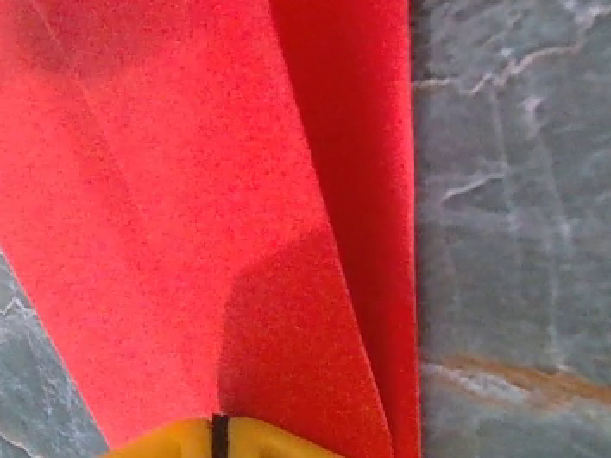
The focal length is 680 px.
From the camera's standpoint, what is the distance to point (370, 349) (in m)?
0.074

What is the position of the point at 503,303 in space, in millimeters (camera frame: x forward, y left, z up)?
(66, -18, -7)

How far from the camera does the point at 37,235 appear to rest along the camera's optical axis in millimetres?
121

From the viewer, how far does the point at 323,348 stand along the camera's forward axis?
78mm

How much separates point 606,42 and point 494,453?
4.0cm

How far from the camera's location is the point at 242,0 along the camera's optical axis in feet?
0.238

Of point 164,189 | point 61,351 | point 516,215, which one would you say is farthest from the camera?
point 61,351

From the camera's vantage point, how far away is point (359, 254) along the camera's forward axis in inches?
2.85

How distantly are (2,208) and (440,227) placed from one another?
0.097 meters

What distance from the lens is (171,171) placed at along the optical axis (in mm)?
88

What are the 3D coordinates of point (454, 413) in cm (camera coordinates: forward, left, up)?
(7.2, -1.5, -1.9)

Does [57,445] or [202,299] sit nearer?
[202,299]

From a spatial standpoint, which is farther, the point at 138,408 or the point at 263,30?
the point at 138,408

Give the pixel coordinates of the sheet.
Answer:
[188,102]

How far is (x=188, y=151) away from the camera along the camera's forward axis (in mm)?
85

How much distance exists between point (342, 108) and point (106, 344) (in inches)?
2.56

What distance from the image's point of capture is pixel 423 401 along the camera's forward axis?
0.074 meters
